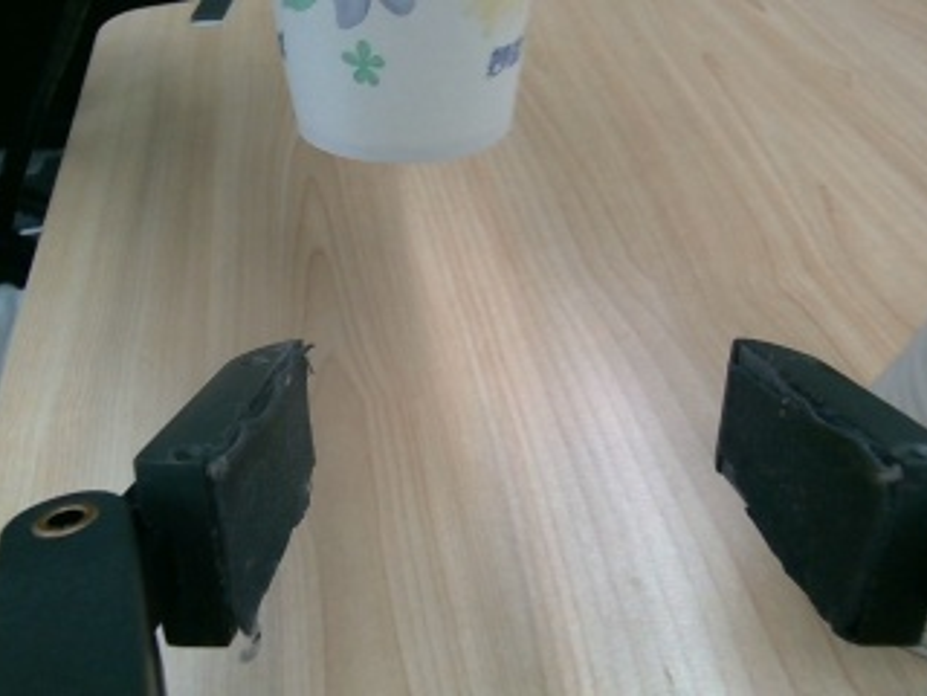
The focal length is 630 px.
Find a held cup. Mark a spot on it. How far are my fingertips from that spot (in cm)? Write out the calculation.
Where the fingertips would meet: at (514, 384), depth ≈ 11.2 cm
Held cup: at (404, 73), depth ≈ 12.4 cm
Ahead = object depth - fingertip depth = 12.4 - 11.2 = 1.2 cm
Right of the fingertips ≈ -2.1 cm
Down from the fingertips ≈ -6.1 cm
Total distance = √(ahead² + right² + down²) = √(1.2² + (-2.1)² + (-6.1)²) = 6.6 cm
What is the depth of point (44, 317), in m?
0.255
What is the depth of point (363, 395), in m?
0.225
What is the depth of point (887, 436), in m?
0.070
